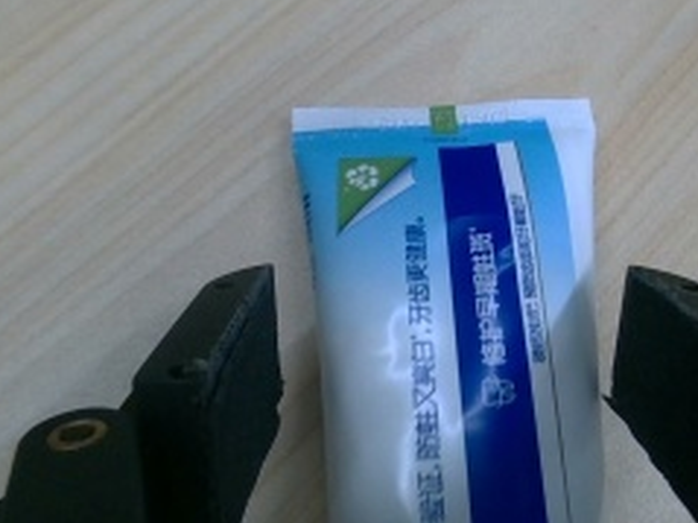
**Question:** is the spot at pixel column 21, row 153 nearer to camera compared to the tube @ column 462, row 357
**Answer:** no

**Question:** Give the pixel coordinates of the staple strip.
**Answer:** no staple strip visible

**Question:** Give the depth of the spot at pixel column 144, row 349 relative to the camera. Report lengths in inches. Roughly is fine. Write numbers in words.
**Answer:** five inches

